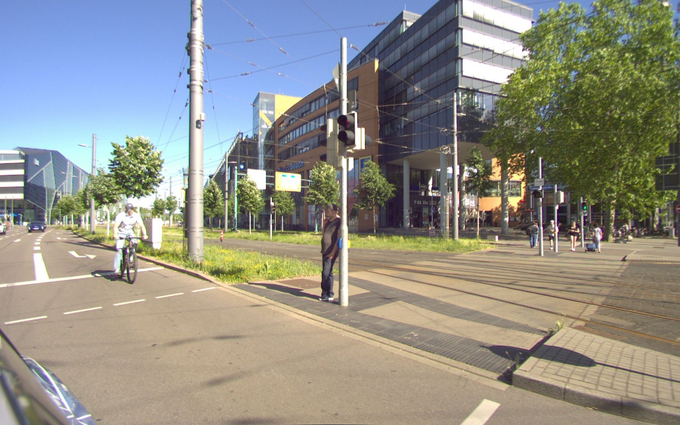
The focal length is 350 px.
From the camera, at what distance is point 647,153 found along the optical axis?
1203 inches

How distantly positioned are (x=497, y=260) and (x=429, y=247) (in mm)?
6625

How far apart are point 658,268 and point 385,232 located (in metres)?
33.5

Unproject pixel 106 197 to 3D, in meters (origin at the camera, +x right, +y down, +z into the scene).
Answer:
(-17.98, -1.08, 27.88)

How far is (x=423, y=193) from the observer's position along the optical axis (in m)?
52.5

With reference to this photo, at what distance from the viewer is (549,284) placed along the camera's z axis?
9.41 meters

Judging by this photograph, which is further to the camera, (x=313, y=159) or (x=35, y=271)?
(x=313, y=159)

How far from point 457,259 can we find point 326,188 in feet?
48.1

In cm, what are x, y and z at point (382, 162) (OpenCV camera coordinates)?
(688, -683, 5121)

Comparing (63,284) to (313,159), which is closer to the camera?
(63,284)

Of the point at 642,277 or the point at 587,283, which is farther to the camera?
the point at 642,277

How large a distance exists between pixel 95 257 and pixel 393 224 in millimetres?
42367

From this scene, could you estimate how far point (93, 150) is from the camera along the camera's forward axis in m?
34.3

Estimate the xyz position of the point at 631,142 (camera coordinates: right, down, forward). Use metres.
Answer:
(22.45, -5.03, 26.71)

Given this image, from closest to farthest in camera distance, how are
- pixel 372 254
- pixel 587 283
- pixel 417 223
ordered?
pixel 587 283, pixel 372 254, pixel 417 223

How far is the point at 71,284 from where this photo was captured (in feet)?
27.5

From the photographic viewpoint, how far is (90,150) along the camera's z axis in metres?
34.6

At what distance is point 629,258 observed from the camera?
15821 millimetres

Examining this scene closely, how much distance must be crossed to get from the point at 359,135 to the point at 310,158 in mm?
55715

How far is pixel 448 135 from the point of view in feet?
76.1

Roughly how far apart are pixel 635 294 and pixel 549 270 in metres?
4.28

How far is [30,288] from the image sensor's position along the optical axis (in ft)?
26.4

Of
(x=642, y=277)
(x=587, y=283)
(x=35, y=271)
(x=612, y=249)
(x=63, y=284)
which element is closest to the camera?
(x=63, y=284)
